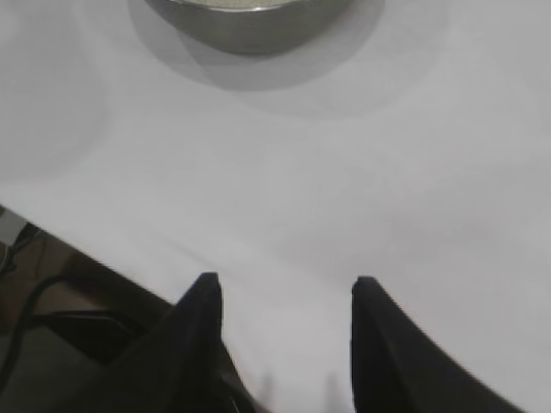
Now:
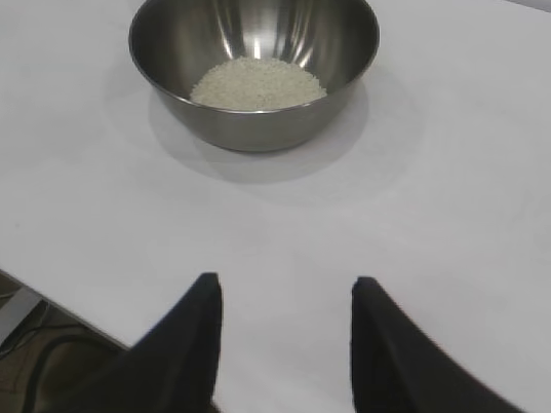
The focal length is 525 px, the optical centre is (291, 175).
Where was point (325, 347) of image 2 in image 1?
[336, 276]
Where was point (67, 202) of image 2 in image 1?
[45, 118]
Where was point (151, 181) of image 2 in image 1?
[137, 90]
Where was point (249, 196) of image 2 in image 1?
[249, 106]
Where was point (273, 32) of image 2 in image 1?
out of view
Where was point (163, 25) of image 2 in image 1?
out of view
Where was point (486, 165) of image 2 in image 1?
[522, 59]
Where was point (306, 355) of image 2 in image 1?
[315, 285]
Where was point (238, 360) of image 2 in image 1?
[243, 291]
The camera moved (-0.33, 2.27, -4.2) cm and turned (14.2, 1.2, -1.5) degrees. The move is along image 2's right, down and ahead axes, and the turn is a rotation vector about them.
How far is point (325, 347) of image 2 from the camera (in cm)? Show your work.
In image 1: (336, 276)
Lens distortion: small
Corrected for the turn = (336, 276) rotated by (-14.2, -1.2, 1.5) degrees = (324, 422)
Shift in y = 422 − 347 = 75 px
Pixels from centre = 422 − 175 = 247 px
Depth = (focal length × move down − pixels from centre × move ahead) ÷ shift = (525 × 2.27 − 247 × (-4.2)) ÷ 75 = (1191.75 − (-1037.4)) ÷ 75 = 2229.15 ÷ 75 = 29.7 cm
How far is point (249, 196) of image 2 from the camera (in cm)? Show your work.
In image 1: (249, 106)
Lens distortion: small
Corrected for the turn = (249, 106) rotated by (-14.2, -1.2, 1.5) degrees = (238, 236)
Shift in y = 236 − 196 = 40 px
Pixels from centre = 236 − 175 = 61 px
Depth = (focal length × move down − pixels from centre × move ahead) ÷ shift = (525 × 2.27 − 61 × (-4.2)) ÷ 40 = (1191.75 − (-256.2)) ÷ 40 = 1447.95 ÷ 40 = 36.2 cm
